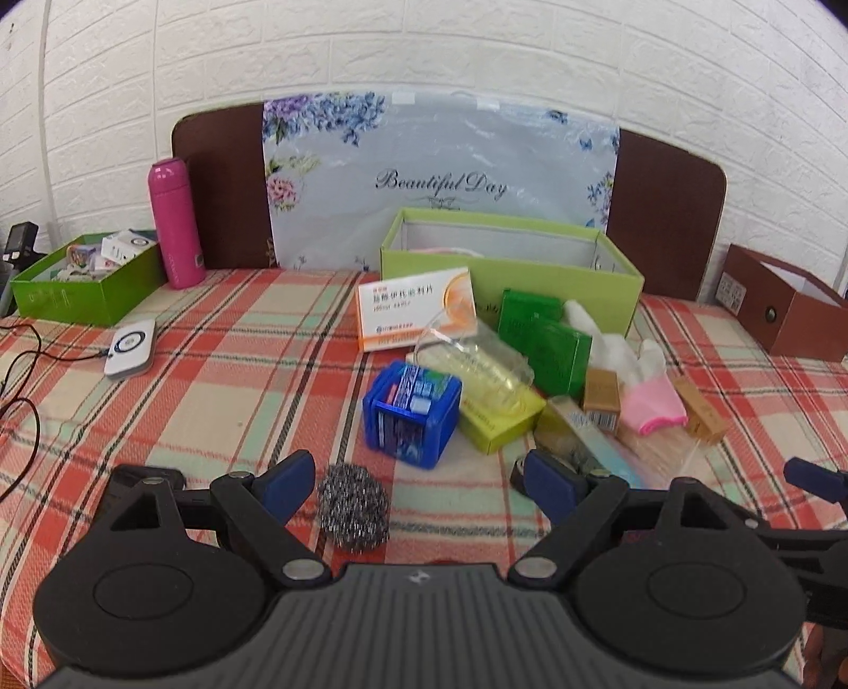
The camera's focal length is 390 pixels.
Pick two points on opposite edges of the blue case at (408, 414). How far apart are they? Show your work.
Real span ≈ 6.9 cm
Edges: (390, 456), (428, 369)
Span in the image = √((428 - 390)² + (456 - 369)²) = 95 px
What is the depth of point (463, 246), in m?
0.514
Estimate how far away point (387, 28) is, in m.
0.376
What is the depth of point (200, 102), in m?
0.425
